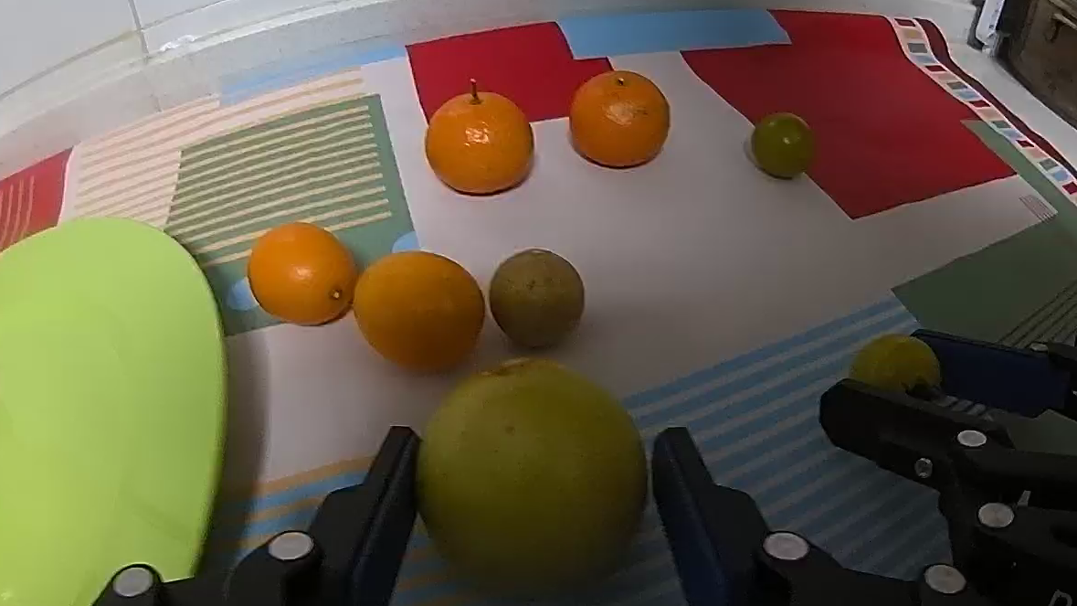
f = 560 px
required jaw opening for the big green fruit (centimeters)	4.4
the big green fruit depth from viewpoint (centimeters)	9.1
